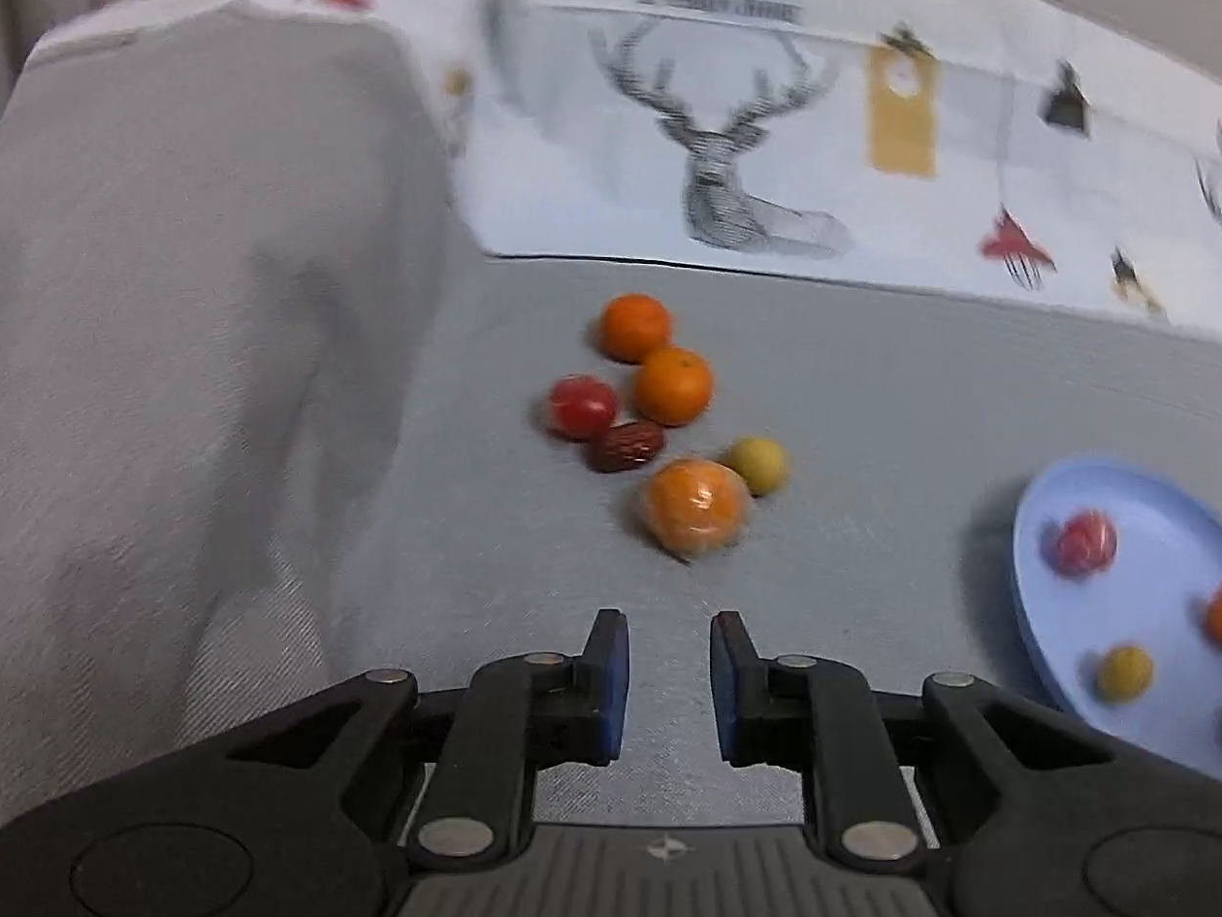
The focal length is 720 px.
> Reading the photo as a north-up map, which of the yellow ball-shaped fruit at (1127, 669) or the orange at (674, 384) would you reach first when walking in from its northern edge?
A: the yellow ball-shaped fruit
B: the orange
B
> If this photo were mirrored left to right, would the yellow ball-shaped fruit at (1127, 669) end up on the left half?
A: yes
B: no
A
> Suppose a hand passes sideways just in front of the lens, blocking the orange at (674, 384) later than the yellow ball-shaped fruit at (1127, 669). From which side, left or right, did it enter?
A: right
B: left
A
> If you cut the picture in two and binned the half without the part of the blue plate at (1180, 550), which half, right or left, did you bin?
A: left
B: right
A
